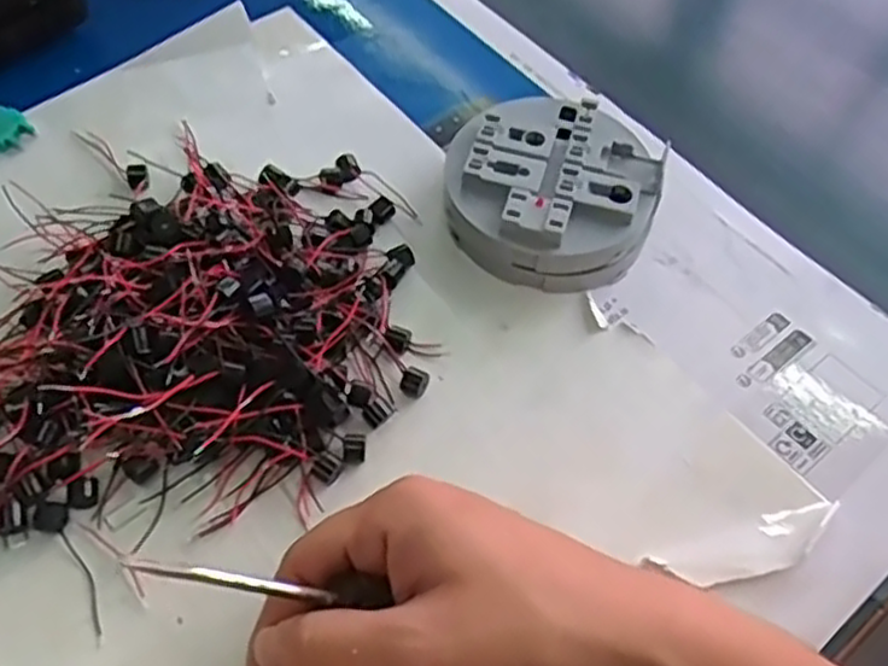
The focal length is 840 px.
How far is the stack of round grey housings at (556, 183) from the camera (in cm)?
42.2
